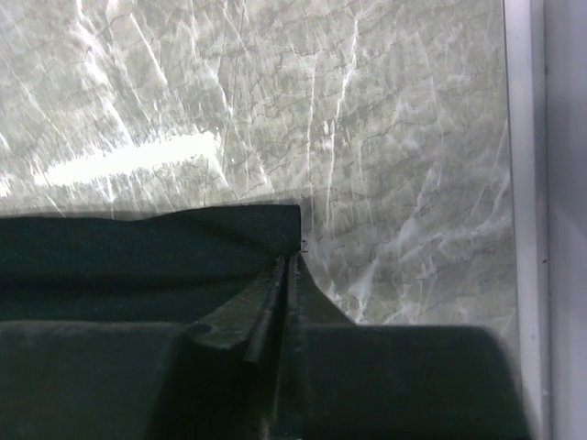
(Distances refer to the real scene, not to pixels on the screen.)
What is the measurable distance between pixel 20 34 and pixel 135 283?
10.7 centimetres

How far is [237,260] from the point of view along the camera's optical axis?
0.152 metres

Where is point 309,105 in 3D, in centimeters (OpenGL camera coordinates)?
(0.3, 4.2, -13.4)

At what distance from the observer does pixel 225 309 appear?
0.294 feet

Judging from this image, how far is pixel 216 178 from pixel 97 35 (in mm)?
69

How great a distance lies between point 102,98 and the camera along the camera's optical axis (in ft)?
0.460

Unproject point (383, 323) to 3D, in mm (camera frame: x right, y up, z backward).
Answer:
(36, -46, -156)

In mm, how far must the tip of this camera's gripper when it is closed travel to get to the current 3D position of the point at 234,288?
27

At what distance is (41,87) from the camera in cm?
14.1

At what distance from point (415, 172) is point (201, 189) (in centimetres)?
8.5

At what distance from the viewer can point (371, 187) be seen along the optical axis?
0.140 metres

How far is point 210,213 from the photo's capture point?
0.148 meters

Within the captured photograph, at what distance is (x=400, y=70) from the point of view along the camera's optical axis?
0.417 feet

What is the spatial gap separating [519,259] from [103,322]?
183 mm

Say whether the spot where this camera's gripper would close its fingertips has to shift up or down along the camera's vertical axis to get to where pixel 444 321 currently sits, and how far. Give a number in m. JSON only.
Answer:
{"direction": "down", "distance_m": 0.026}

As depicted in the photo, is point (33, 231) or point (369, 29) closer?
point (369, 29)

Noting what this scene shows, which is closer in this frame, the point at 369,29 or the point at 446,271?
the point at 369,29

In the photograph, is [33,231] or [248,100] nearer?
[248,100]

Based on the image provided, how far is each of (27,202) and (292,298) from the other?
5.31 inches

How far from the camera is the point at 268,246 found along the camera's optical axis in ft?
0.489

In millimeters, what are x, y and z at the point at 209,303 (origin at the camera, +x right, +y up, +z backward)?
(-40, -38, -159)

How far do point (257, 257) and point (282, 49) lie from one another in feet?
0.266

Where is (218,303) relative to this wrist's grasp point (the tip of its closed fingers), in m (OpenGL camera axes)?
(-0.031, -0.019, -0.010)

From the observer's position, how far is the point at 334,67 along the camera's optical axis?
12.9cm

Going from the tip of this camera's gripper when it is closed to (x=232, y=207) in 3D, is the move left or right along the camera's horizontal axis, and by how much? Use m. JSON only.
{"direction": "left", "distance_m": 0.022}
